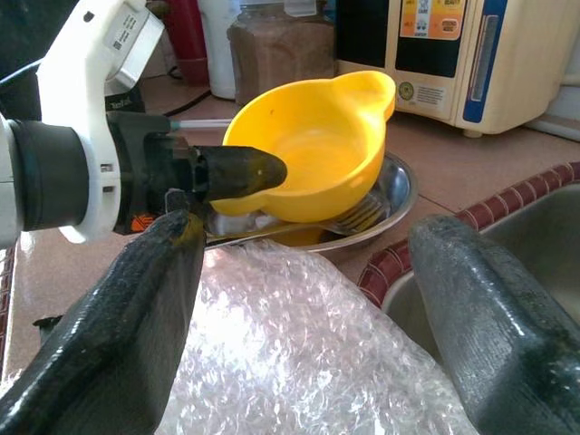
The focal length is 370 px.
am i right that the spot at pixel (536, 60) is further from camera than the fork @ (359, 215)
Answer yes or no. Yes.
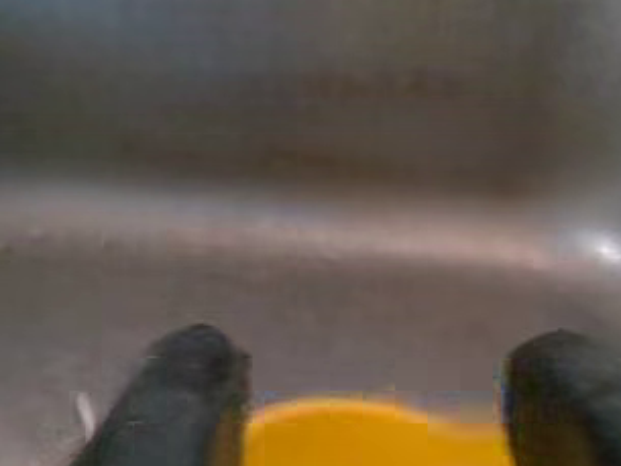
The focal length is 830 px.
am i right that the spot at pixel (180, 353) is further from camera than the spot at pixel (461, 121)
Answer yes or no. No.
